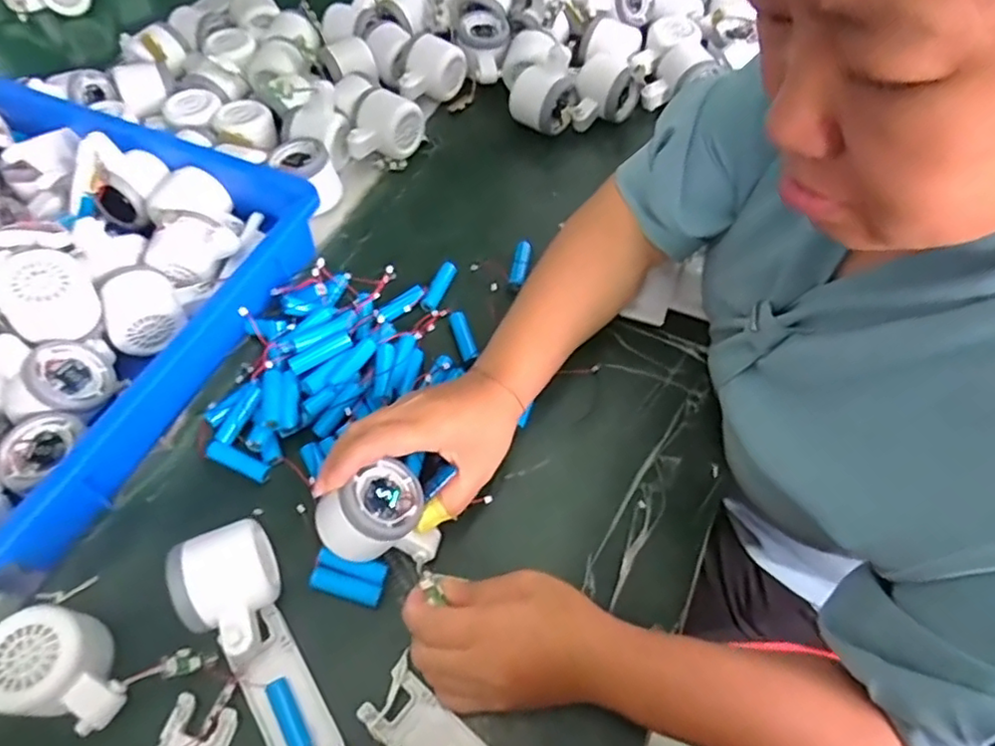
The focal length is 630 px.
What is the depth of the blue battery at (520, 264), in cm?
57.1
